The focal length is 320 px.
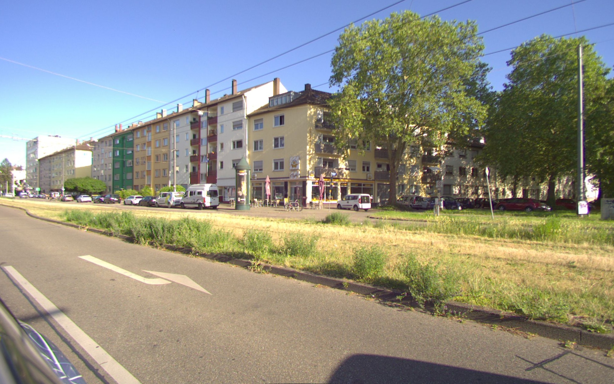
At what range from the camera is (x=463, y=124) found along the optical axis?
31.0m

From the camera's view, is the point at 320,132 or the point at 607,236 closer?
the point at 607,236

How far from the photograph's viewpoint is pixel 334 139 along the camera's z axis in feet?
137

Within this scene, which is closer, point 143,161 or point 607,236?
point 607,236

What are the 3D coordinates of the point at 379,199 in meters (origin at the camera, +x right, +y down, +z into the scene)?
(10.84, 1.12, 44.90)

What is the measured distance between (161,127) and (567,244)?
2549 inches

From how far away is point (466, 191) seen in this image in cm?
5526

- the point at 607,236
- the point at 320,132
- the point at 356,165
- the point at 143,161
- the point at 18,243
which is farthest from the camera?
the point at 143,161

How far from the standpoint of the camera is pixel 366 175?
4327 cm

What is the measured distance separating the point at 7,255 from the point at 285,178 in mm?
33477

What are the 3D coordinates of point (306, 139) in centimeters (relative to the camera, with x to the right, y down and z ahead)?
(49, -606, 3855)

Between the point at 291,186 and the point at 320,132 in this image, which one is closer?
the point at 320,132

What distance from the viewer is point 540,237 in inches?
379

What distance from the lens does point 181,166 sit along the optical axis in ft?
186

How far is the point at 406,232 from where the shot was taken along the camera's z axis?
1169cm

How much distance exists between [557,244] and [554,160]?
30129 mm

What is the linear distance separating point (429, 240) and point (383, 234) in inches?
91.1

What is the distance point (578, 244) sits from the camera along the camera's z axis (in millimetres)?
8619

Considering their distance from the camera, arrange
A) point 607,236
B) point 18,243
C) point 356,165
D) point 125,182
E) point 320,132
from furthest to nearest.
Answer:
point 125,182 → point 356,165 → point 320,132 → point 18,243 → point 607,236

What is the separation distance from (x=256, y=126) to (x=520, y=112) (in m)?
32.1

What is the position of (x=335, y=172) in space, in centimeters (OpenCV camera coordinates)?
(419, -230, 3965)

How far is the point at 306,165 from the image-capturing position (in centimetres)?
3844

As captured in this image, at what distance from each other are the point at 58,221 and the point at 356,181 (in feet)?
107
